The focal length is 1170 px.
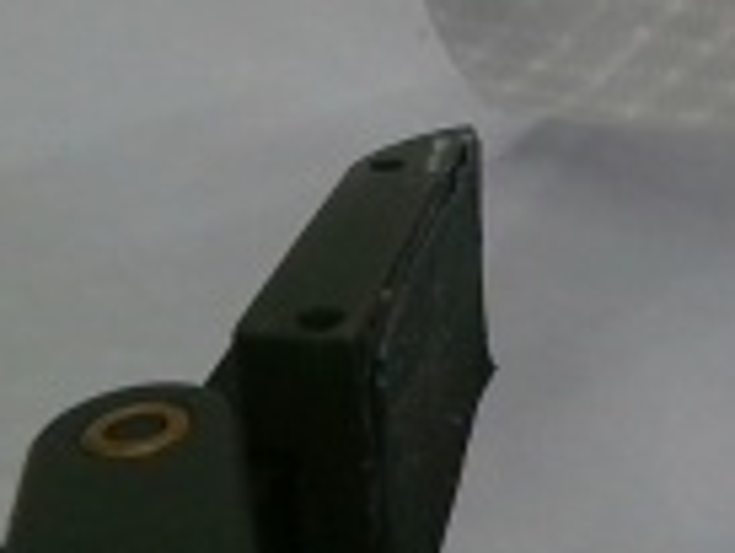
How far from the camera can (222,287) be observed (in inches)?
5.97

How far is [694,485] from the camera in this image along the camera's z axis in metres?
0.147

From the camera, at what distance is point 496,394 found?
150 millimetres

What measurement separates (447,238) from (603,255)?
0.069 meters

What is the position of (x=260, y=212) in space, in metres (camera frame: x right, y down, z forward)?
(-0.013, -0.008, 0.155)

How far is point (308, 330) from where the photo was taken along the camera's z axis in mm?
76

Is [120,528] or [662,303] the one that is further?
[662,303]

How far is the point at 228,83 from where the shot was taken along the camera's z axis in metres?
0.160

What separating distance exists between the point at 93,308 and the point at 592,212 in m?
0.064

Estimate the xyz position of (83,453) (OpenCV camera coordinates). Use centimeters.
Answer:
(-1.5, 1.0, 7.1)

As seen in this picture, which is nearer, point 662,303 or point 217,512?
point 217,512

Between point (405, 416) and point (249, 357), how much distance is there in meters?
0.012

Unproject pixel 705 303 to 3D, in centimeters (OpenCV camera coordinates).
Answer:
(4.6, 0.4, 15.5)

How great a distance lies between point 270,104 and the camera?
0.524 ft

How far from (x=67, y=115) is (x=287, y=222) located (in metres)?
0.030

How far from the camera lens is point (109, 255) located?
0.498ft

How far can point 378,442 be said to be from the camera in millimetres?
76

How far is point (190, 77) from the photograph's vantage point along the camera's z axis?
0.525 ft

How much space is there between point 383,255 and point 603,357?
7.7cm

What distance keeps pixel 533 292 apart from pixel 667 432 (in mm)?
25
